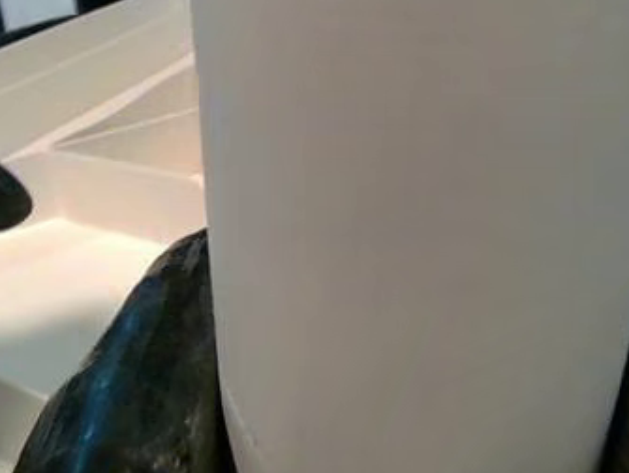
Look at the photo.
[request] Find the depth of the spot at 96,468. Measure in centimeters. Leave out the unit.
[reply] 5.8
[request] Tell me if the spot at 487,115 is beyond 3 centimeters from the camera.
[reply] Yes.
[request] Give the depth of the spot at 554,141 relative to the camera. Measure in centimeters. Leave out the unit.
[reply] 5.1
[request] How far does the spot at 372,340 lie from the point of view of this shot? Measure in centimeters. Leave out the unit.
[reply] 5.5
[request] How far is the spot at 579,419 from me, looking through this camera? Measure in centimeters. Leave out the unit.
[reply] 6.0
